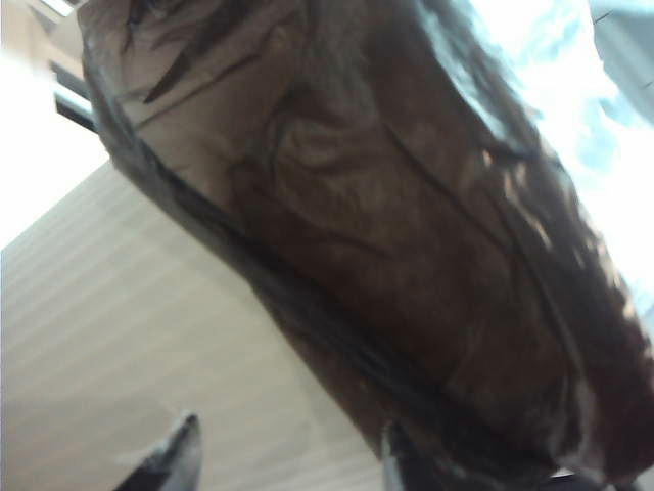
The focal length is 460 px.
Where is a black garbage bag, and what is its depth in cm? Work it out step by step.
Position in the image: (343, 145)
Edge pixels: (261, 298), (538, 134)
Apparent span = √((538 − 261)² + (298 − 134)²) = 322 px
Real span ≈ 8.2 cm
Depth = focal length × real span / apparent span = 460 × 8.2 / 322 = 11.7 cm
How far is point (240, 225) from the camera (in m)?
0.132
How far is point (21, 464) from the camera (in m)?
0.185
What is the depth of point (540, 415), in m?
0.122
